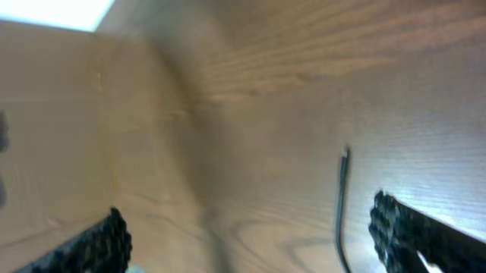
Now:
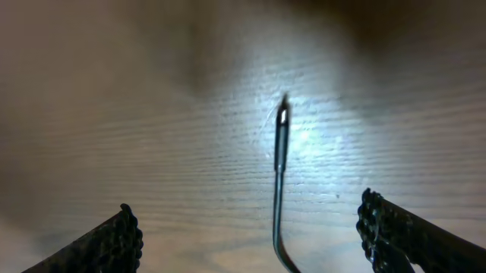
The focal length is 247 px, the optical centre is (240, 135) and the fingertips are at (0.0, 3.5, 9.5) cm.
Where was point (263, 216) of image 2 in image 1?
[332, 220]
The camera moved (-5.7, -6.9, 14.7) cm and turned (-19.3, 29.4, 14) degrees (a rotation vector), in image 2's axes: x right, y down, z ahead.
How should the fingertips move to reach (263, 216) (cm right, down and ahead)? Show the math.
In image 1: (332, 220)
Lens distortion: small
With the camera's turn undone = (332, 220) rotated by (19.3, -29.4, -14) degrees = (206, 123)
Shift in y = 123 − 216 = -93 px
Pixels from centre = 123 − 135 = -12 px
Depth = (focal length × move down − pixels from centre × move ahead) / shift = (247 × (-6.9) − (-12) × 14.7) / (-93) = (-1704.3 − (-176.4)) / (-93) = -1527.9 / (-93) = 16.4 cm
Right of the camera = (x − centre x) × depth / focal length = (263 − 240) × 16.4 / 247 = 1.5 cm
Down from the camera = (y − centre y) × depth / focal length = (216 − 135) × 16.4 / 247 = 5.4 cm
From the fingertips = (right, down, depth) − fingertips = (1.5, 5.4, 16.4) − (0.0, 3.5, 9.5) = (1.5, 1.9, 6.9) cm
Would the fingertips close on that exact spot? no
